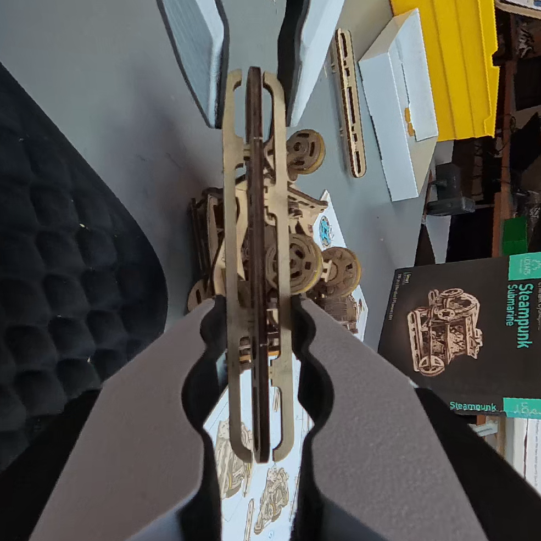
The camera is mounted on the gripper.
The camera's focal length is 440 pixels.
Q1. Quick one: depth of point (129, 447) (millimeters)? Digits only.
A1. 76

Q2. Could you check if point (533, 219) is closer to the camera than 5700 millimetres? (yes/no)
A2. yes

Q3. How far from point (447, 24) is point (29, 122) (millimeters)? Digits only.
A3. 617

